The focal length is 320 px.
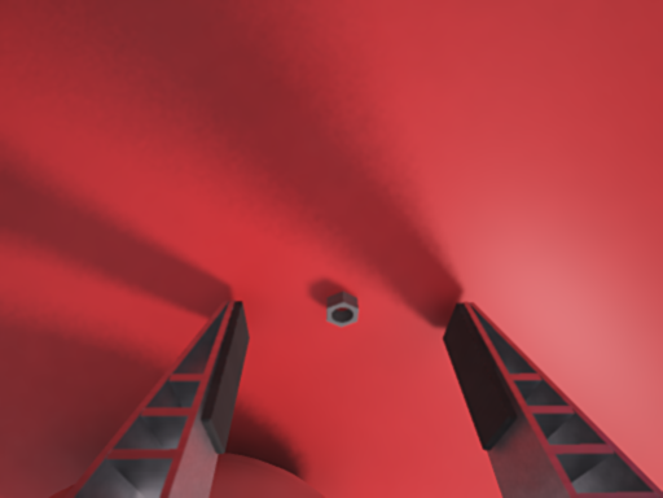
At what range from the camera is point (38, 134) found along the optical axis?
2.71 inches

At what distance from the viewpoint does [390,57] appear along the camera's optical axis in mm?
62

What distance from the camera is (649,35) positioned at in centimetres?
6.0

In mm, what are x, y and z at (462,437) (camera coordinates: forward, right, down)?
(159, 66, 95)

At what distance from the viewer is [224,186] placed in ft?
0.252

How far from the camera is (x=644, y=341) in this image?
0.115m

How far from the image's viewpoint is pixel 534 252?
90 mm

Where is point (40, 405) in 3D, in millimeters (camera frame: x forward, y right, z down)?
(134, -123, 66)

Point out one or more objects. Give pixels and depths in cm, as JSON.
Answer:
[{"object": "nut", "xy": [343, 314], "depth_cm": 10.2}]

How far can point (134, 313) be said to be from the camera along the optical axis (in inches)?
4.02

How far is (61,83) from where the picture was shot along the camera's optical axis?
0.063m
